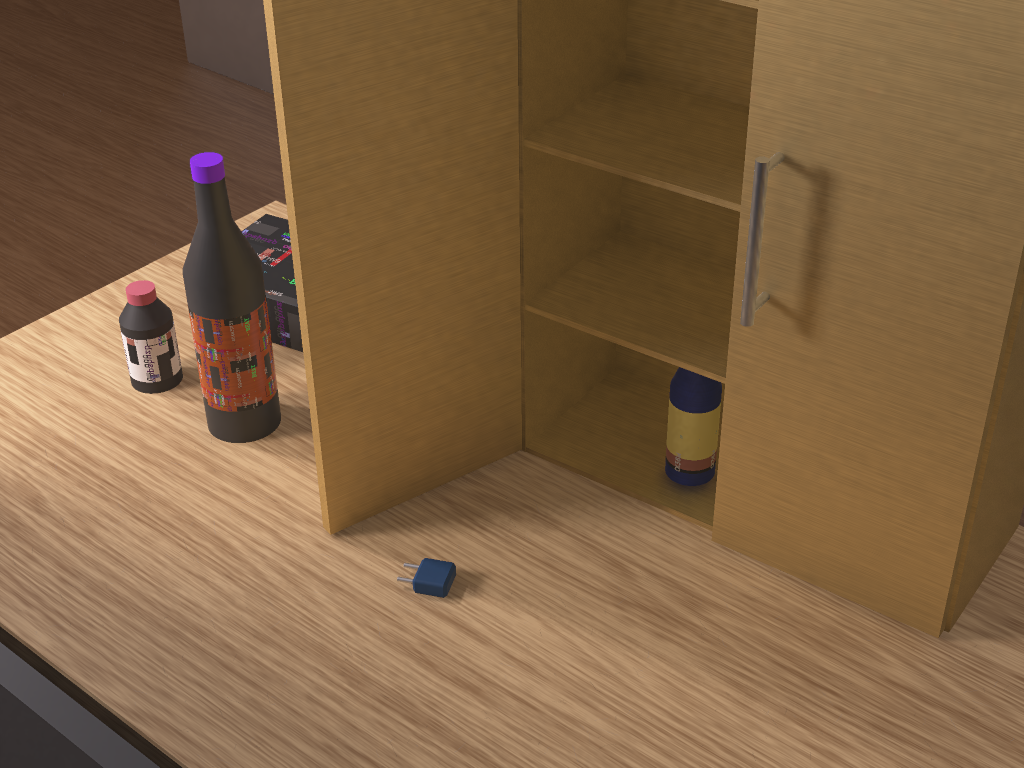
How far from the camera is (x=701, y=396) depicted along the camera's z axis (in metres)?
1.367

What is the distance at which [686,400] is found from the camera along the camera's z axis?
1.371 metres

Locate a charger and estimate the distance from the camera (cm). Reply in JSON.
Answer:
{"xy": [431, 577], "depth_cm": 131.1}

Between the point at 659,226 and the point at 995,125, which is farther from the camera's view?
the point at 659,226

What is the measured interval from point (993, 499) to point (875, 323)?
0.691 ft

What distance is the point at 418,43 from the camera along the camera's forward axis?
3.854 feet

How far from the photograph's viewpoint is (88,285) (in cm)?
300.3

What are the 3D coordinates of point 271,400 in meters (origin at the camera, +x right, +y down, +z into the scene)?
(-0.245, 0.017, 1.497)

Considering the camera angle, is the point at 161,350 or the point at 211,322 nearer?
the point at 211,322

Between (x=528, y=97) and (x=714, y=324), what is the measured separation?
270 mm

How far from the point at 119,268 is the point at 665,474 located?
75.21 inches

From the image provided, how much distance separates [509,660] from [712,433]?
307 millimetres

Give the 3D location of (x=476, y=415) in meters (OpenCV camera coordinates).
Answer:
(-0.034, 0.030, 1.419)

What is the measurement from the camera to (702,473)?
1420 millimetres

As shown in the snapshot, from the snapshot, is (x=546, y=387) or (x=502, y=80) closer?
(x=502, y=80)

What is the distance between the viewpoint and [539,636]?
4.173ft

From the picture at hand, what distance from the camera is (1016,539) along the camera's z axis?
53.80 inches

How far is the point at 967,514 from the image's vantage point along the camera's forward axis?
118.7 cm
